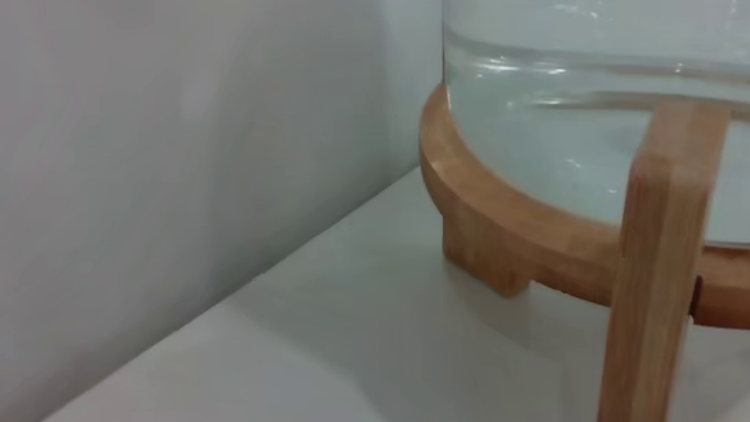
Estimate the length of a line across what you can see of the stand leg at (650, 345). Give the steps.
Actual span ≈ 1.4 cm
Edge pixels: (607, 338), (679, 350)
Span in pixels = √((679 - 607)² + (350 - 338)²) = 73 px
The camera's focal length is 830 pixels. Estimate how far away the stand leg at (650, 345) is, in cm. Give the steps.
Depth = focal length × actual span / span in pixels = 830 × 1.4 / 73 = 15.9 cm
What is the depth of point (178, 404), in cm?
29.1
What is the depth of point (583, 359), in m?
0.31
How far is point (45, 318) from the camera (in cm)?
28.1
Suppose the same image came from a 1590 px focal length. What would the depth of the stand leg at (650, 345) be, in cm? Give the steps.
Depth = focal length × actual span / span in pixels = 1590 × 1.4 / 73 = 30.5 cm
